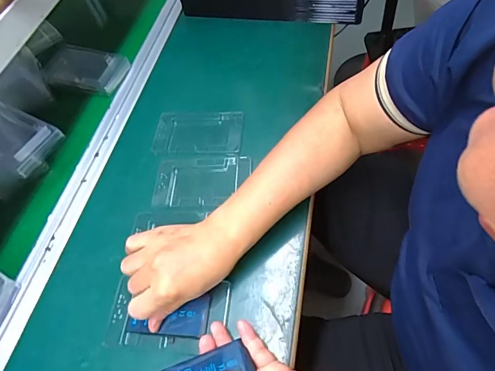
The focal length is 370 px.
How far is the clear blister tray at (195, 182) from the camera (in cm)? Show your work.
Edges: (157, 173), (250, 173)
Real size: about 12.5 cm
Apparent size = 250 - 157 = 93 px
Depth = focal length * real size / apparent size = 370 * 12.5 / 93 = 49.7 cm
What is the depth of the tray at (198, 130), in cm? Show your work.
Edges: (154, 134), (242, 132)
Real size: about 13.0 cm
Apparent size = sqrt((242 - 154)^2 + (134 - 132)^2) = 88 px
Depth = focal length * real size / apparent size = 370 * 13.0 / 88 = 54.7 cm
